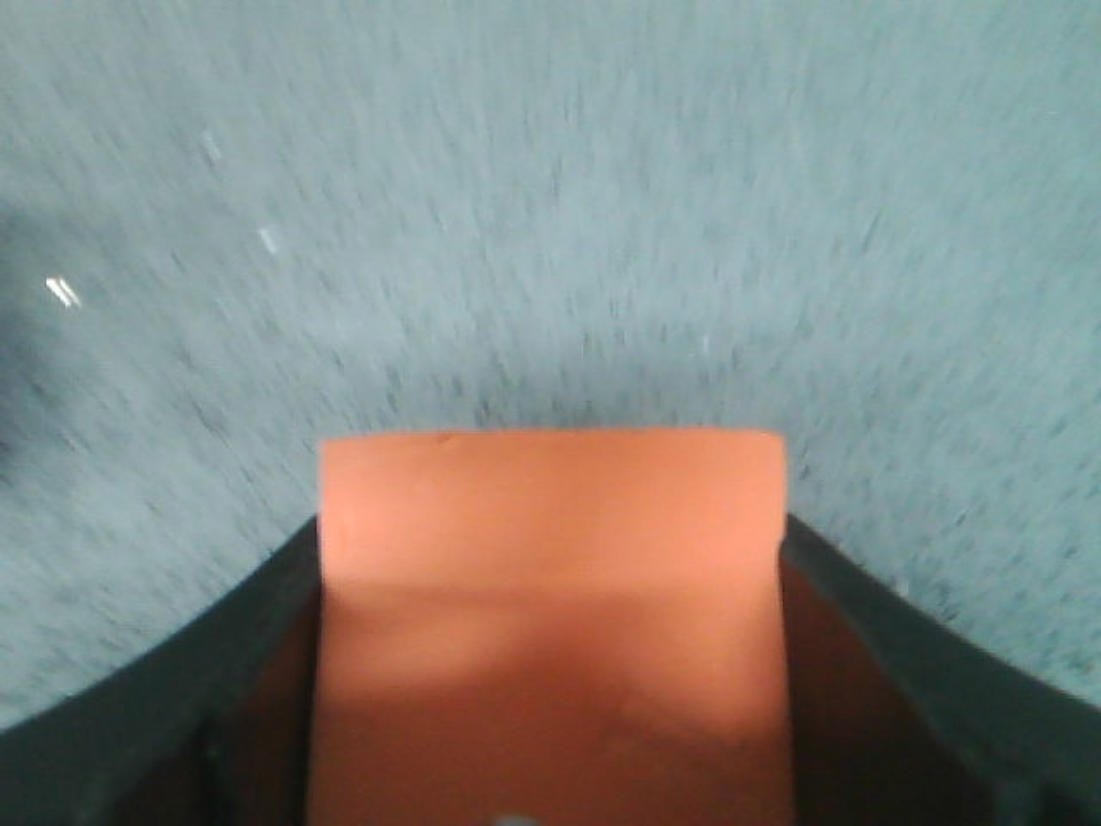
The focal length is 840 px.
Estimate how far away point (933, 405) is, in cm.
23.3
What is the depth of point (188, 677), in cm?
7.7
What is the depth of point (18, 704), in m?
0.183
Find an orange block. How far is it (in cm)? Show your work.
Location: (553, 627)
Edges: (322, 627), (781, 627)
Size in the image = 781 - 322 = 459 px
Physical size ~ 5.4 cm
Depth = focal length * physical size / size in the image = 840 * 5.4 / 459 = 9.9 cm
